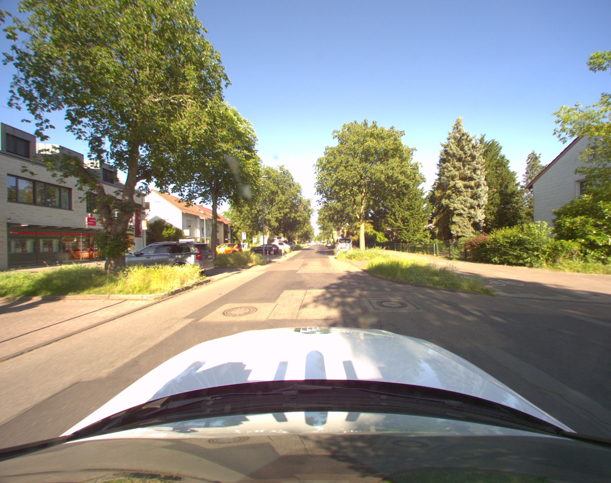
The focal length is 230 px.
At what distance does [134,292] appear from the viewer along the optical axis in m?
7.13

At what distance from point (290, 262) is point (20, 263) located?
18.4 meters

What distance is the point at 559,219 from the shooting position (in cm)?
1003

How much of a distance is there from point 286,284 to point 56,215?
21361 millimetres

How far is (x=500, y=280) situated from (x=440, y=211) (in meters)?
25.0

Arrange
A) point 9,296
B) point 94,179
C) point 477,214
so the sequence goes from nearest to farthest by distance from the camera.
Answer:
point 9,296
point 94,179
point 477,214

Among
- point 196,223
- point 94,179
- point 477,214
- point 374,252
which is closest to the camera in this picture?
point 94,179

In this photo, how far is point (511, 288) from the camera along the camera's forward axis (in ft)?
22.7

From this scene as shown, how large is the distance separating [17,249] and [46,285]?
13.8 metres

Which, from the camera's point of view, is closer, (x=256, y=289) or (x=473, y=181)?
(x=256, y=289)

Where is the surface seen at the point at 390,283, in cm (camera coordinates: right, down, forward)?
(302, 159, 858)

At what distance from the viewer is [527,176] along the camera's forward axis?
27.7 metres

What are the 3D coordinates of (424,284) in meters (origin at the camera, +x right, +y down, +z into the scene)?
(3.93, 1.48, 7.81)

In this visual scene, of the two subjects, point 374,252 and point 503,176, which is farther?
point 503,176

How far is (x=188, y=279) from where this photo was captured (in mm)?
8631

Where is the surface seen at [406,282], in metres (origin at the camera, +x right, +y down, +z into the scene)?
(3.55, 1.54, 8.39)

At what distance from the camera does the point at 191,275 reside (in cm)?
875

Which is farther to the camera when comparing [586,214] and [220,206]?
[220,206]

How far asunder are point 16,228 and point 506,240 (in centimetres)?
2934

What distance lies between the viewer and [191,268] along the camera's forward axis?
9406 mm

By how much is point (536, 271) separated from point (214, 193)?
18677 mm

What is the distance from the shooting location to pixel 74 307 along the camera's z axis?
19.5ft

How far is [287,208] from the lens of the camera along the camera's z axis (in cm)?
3559
